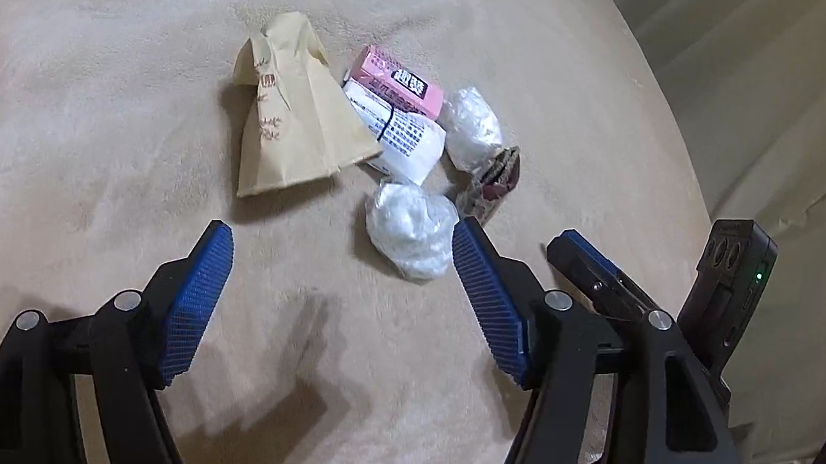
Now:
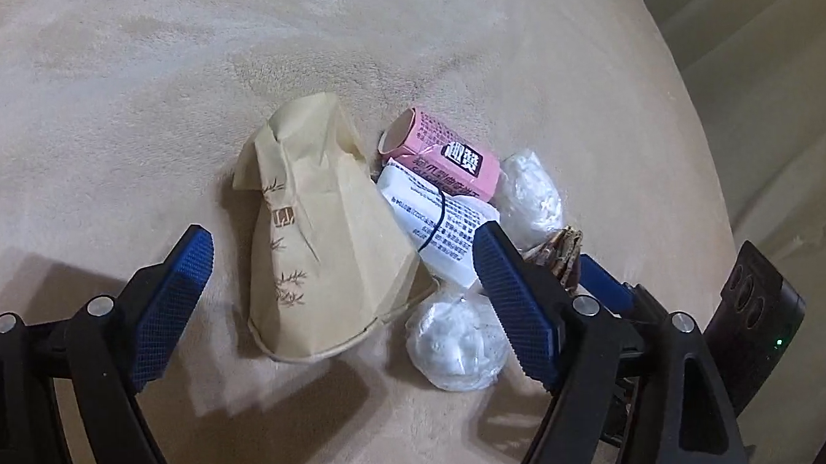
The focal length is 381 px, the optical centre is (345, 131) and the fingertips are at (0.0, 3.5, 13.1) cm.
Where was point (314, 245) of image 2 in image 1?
[289, 102]
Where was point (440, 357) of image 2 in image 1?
[392, 222]
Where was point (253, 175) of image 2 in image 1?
[247, 62]
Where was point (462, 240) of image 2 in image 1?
[409, 138]
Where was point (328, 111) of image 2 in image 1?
[300, 24]
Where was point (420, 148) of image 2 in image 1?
[374, 71]
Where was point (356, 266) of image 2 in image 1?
[319, 126]
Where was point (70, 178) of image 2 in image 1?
[108, 78]
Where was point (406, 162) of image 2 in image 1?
[363, 82]
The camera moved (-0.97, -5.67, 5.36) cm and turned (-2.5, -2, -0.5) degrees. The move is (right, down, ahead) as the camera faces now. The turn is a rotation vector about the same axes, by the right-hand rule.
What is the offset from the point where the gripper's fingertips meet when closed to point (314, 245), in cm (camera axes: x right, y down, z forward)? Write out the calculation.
Same point in image 1: (289, 102)
Lens distortion: small
With the camera's turn undone = (289, 102) rotated by (2.5, 2, 0.5) degrees = (303, 85)
Disparity in y = 85 − 245 = -160 px
Pixels from centre = 85 − 131 = -46 px
Depth = (focal length × move down − pixels from centre × move ahead) / disparity = (381 × (-5.67) − (-46) × 5.36) / (-160) = (-2160.27 − (-246.56)) / (-160) = -1913.71 / (-160) = 12.0 cm
Right of the camera = (x − centre x) × depth / focal length = (314 − 345) × 12.0 / 381 = -1.0 cm
Down from the camera = (y − centre y) × depth / focal length = (245 − 131) × 12.0 / 381 = 3.6 cm
From the fingertips = (right, down, depth) − fingertips = (-1.0, 3.6, 12.0) − (0.0, 3.5, 13.1) = (-1.0, 0.1, -1.1) cm
Between the fingers? yes
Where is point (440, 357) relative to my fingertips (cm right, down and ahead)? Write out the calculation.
Same point in image 1: (392, 222)
Lens distortion: too large to triangulate
Estimated depth ≈ 13.7 cm
Right of the camera ≈ 4.0 cm
Down from the camera ≈ 9.6 cm
From the fingertips = (right, down, depth) − fingertips = (4.0, 9.6, 13.7) − (0.0, 3.5, 13.1) = (4.0, 6.1, 0.6) cm
Between the fingers? no
